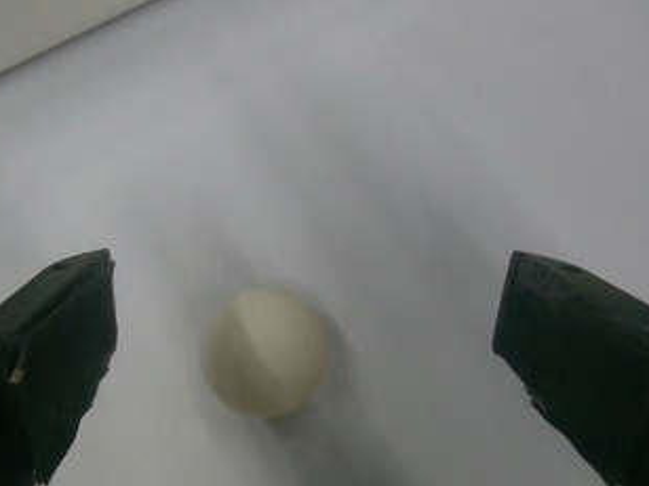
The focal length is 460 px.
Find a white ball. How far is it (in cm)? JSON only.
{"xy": [264, 350], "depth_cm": 12.8}
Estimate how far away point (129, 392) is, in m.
0.162
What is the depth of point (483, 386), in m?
0.160
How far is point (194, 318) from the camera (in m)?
0.170
